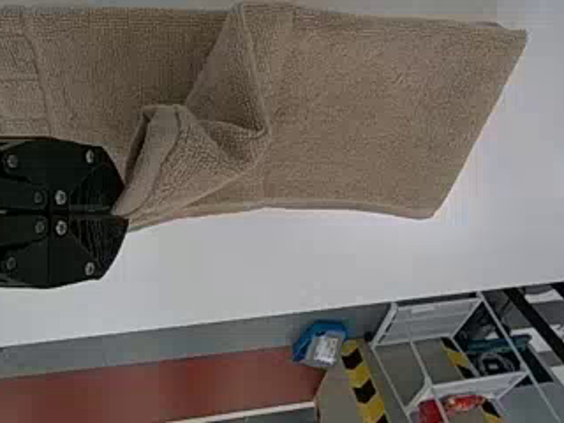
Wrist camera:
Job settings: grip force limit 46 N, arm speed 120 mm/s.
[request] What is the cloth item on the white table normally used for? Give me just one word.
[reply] Drying
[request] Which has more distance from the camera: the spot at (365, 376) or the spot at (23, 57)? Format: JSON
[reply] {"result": "spot at (365, 376)"}
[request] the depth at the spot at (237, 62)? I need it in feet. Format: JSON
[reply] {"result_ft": 0.8}
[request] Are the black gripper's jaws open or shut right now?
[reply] They look closed.
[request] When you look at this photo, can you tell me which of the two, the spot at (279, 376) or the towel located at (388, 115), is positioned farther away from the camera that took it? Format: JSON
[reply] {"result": "spot at (279, 376)"}
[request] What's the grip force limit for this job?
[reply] The grip force limit is 46 N.
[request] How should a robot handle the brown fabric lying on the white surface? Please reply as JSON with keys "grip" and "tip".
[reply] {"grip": "pinch an edge or corner firmly", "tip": "lift slowly so it does not bunch up or slip, then smooth out the folds"}
